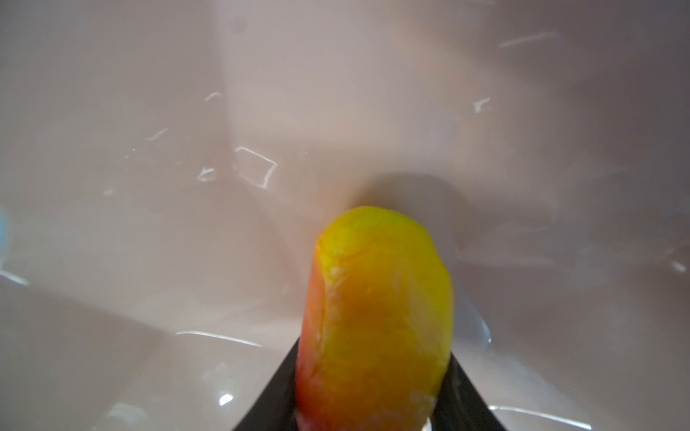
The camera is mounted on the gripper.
> I'd like to know which is nearer the camera: the surface at (357, 49) or the surface at (129, 418). Tell me briefly.
The closer one is the surface at (357, 49).
> how far apart the surface at (649, 82) and the surface at (549, 19)
Give it in cm. Tell me briefly.
Estimated: 3.2 cm.
> Which is closer to the camera if you compare the surface at (188, 323) and the surface at (340, 17)? Tell me briefly.
That's the surface at (340, 17).
